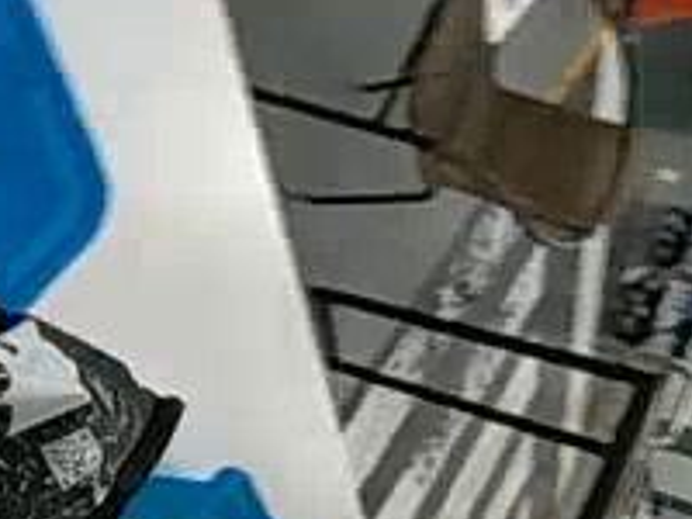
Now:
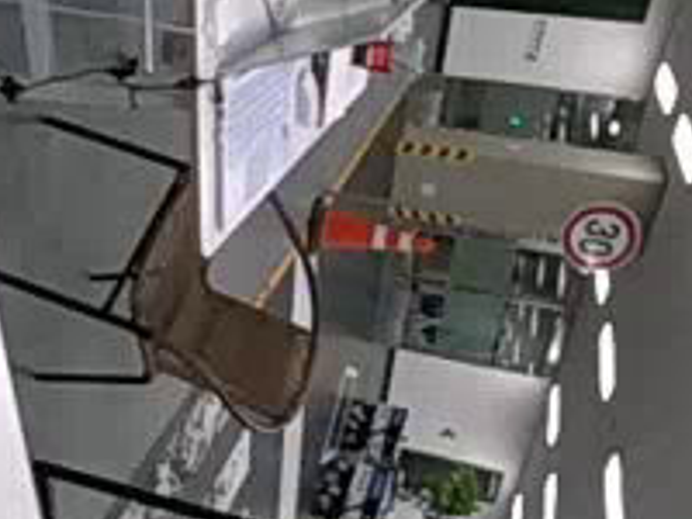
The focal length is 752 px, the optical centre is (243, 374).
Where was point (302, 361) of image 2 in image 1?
[612, 163]
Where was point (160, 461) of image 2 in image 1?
[442, 284]
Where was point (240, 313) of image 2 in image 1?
[534, 112]
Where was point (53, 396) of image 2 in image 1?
[327, 219]
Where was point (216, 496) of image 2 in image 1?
[503, 319]
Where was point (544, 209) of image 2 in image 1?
out of view
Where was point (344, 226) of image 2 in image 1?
out of view
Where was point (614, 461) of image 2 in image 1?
out of view
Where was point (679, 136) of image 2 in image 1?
out of view
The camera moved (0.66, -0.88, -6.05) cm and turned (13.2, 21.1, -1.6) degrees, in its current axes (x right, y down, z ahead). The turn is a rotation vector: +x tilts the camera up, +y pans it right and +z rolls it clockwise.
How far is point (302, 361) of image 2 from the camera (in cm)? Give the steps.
Same point in image 1: (612, 163)
Lens distortion: small
Without the rotation = (612, 163) rotated by (-13.2, -21.1, 1.6) degrees = (305, 360)
Parallax in x = 305 - 302 = 3 px, too small to triangulate
Estimated depth ≈ 202.8 cm
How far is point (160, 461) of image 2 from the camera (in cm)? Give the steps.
Same point in image 1: (442, 284)
Lens distortion: small
Without the rotation = (442, 284) rotated by (-13.2, -21.1, 1.6) degrees = (159, 462)
Parallax in x = 159 - 160 = -1 px, too small to triangulate
Estimated depth ≈ 328.0 cm
